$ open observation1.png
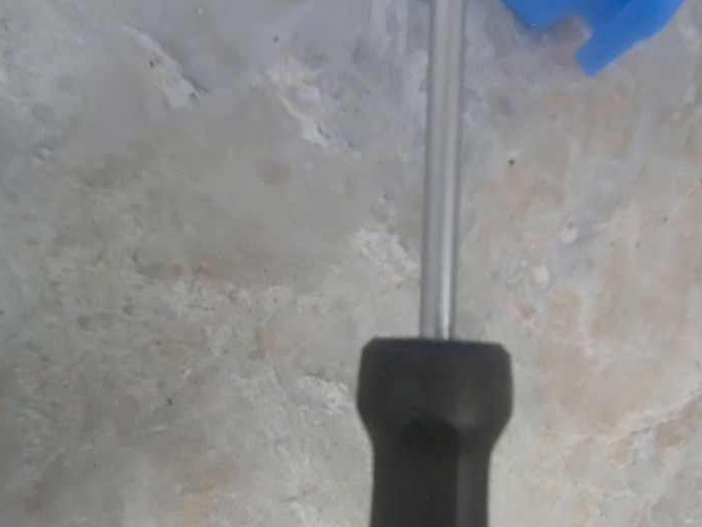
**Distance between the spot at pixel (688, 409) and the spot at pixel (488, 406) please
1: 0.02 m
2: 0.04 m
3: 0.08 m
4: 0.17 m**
4: 0.17 m

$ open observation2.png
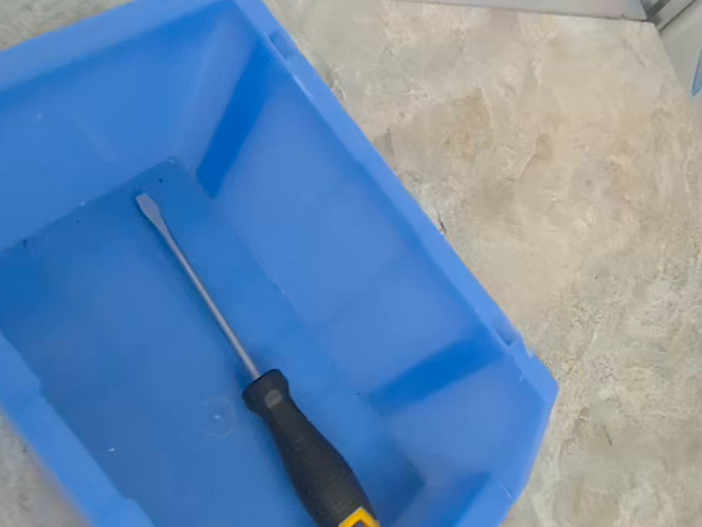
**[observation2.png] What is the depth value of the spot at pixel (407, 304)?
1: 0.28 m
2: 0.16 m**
1: 0.28 m

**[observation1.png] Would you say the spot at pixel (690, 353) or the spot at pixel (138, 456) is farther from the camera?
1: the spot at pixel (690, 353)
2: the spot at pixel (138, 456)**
1: the spot at pixel (690, 353)

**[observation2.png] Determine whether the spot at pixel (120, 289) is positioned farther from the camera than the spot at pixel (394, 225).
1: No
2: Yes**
2: Yes

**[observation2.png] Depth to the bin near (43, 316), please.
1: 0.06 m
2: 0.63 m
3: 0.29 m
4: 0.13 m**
3: 0.29 m

